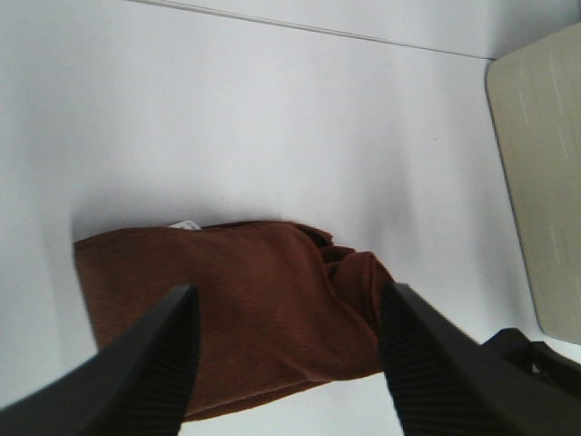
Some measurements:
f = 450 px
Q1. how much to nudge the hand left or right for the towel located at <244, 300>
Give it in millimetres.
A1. 25 millimetres left

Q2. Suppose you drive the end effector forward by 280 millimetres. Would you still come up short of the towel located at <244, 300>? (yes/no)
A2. no

